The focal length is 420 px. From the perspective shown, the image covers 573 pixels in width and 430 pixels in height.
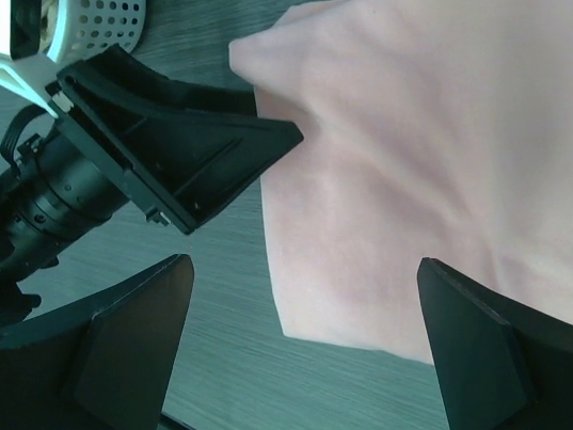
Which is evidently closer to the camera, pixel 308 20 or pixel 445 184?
pixel 445 184

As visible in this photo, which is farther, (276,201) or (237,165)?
(276,201)

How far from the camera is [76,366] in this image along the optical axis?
0.079m

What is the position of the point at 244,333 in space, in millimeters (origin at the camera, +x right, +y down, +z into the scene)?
(-38, 108, 386)

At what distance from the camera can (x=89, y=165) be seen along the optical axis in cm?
23.8

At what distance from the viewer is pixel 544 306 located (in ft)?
0.747

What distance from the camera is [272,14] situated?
0.982 ft

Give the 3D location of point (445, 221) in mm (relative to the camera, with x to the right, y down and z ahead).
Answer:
(99, 4, 253)

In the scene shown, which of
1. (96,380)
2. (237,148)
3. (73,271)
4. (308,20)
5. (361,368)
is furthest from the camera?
(73,271)

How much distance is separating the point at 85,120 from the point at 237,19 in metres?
0.157

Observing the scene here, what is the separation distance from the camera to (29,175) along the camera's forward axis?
0.800ft

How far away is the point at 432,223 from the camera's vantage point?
0.259m

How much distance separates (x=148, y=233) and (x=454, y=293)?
0.385 metres

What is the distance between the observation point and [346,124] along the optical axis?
0.281 m

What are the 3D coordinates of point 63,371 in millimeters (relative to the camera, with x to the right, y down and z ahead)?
(-39, 27, 75)

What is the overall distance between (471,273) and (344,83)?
0.146m

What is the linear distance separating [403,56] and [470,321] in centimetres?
19.5

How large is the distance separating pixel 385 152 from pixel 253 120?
90mm

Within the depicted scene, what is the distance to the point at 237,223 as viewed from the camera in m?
0.363

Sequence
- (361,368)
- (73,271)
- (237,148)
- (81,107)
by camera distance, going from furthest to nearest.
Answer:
(73,271)
(361,368)
(237,148)
(81,107)

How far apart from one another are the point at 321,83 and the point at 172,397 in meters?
0.392

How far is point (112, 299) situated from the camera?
0.099 metres

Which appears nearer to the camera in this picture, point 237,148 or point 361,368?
point 237,148
